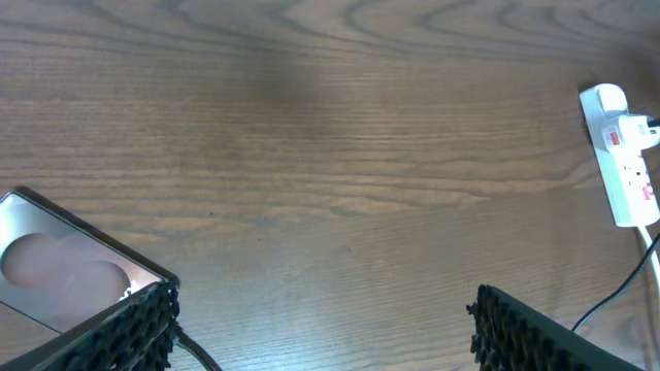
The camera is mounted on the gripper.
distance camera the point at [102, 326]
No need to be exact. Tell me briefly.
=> 69 mm or so.
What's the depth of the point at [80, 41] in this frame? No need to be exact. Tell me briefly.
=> Somewhere near 327 mm.
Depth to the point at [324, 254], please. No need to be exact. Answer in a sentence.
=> It's roughly 356 mm from the lens.
